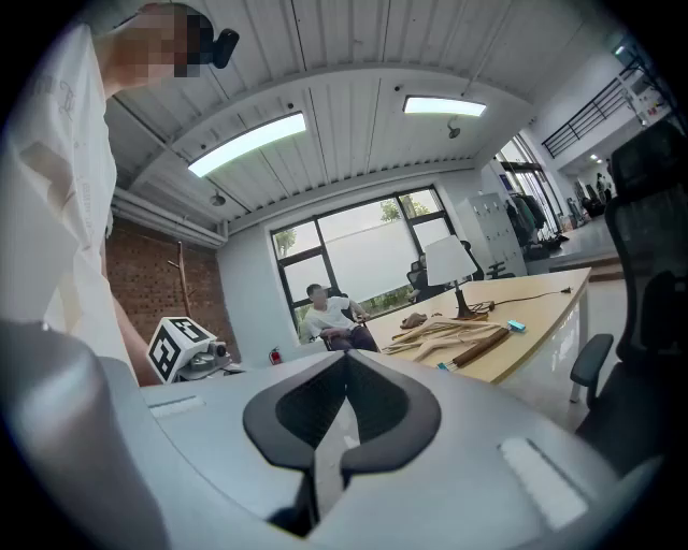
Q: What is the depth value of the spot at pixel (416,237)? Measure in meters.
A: Approximately 2.877 meters.
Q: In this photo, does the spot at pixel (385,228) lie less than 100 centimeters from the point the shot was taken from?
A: No.
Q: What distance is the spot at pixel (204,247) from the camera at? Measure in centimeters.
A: It's about 234.7 centimeters away.
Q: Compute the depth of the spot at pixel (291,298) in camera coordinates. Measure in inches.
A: Around 111.7 inches.
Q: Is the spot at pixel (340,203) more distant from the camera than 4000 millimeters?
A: No.
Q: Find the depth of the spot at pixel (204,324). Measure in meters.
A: Approximately 1.903 meters.
